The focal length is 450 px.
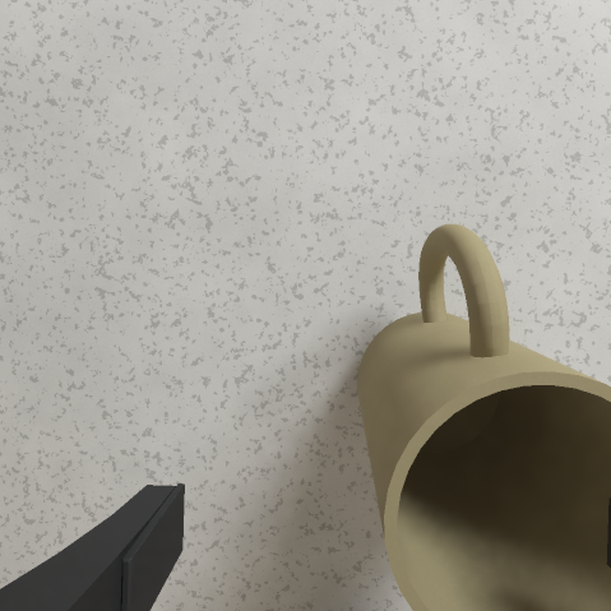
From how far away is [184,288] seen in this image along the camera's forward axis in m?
0.218

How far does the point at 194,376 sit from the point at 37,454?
8.7 cm

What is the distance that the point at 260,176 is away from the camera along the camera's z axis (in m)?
0.211

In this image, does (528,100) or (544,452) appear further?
(528,100)

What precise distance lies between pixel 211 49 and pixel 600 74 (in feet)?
0.584

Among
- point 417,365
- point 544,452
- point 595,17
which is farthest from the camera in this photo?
point 595,17

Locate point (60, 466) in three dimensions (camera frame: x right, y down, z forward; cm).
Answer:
(-11.9, 7.8, 23.1)

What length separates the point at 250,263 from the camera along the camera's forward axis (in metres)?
0.215

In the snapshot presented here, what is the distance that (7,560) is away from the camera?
0.238 meters

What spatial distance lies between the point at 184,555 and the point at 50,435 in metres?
0.088

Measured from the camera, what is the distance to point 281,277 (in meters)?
0.215

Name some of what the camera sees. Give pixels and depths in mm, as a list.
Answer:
- mug (503, 468): 180 mm

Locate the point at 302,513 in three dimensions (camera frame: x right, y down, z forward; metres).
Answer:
(-0.001, 0.101, 0.226)

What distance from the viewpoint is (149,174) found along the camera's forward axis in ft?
0.701

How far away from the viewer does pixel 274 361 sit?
0.720ft

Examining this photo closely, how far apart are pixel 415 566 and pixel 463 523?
4.8 centimetres

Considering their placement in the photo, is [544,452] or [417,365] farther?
[544,452]

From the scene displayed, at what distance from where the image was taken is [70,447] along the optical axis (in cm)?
23.0
